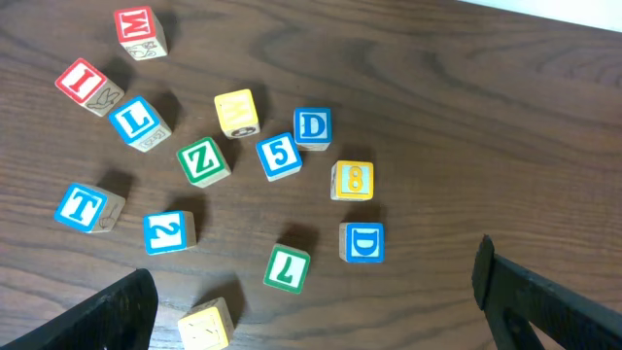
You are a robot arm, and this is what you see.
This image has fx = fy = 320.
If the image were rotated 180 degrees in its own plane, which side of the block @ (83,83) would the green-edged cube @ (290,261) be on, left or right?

left

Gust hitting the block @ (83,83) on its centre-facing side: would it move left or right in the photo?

left

